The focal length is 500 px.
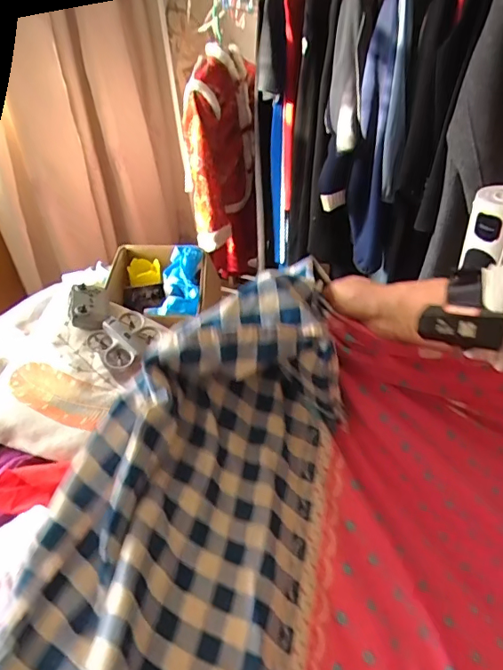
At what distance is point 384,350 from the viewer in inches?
21.59

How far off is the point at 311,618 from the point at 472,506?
0.21m

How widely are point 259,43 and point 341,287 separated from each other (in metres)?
1.00

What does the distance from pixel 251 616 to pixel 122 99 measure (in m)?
1.76

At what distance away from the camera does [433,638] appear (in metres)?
0.48

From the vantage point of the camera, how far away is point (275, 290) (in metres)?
0.50

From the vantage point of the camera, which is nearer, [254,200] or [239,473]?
[239,473]

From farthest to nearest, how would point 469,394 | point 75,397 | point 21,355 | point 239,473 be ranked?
point 21,355 > point 75,397 > point 469,394 > point 239,473

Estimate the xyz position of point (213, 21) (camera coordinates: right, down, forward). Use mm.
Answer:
(-105, -870, 1382)

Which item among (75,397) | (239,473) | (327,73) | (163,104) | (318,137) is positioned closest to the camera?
(239,473)

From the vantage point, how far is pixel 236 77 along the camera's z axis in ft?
4.74

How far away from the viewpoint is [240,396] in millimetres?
559

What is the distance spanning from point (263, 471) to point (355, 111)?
3.282 feet

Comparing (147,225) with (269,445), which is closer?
(269,445)

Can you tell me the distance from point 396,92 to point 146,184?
43.63 inches

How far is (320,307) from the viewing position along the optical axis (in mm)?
581

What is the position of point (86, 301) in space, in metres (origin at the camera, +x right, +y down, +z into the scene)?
(-0.337, -0.068, 1.016)

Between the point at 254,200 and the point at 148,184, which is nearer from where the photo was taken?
the point at 254,200

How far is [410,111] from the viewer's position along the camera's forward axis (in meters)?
1.11

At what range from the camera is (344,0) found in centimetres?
107.4

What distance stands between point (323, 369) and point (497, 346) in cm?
16.0

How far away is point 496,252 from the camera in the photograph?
1069 millimetres

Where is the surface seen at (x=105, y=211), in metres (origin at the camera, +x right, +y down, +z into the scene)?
(-0.527, -0.447, 1.795)
